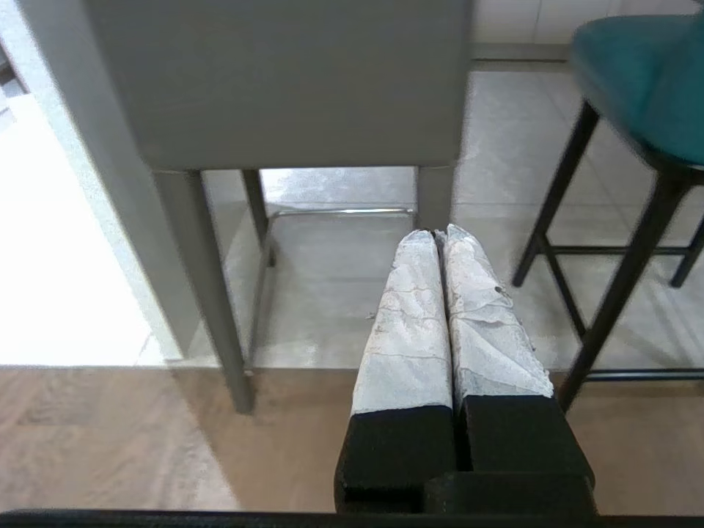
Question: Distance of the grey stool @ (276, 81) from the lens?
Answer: 49.9 cm

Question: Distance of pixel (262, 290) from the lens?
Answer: 118.1 cm

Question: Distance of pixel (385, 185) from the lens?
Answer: 152.4 cm

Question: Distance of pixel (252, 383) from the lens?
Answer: 98.3 cm

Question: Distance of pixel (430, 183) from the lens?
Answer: 58.5 cm

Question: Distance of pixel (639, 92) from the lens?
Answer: 55.4 cm

